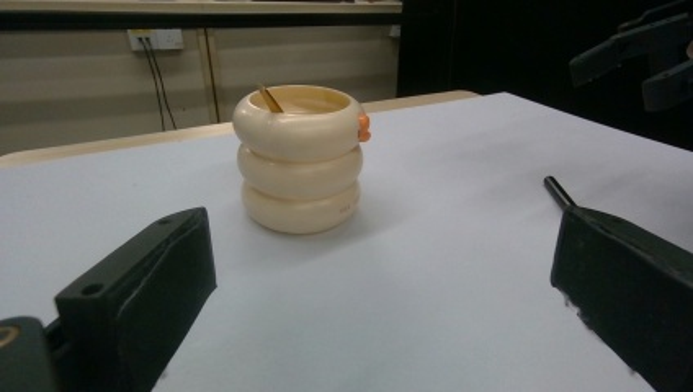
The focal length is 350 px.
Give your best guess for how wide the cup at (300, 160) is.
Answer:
9.5 centimetres.
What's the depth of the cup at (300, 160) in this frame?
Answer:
24.9 centimetres.
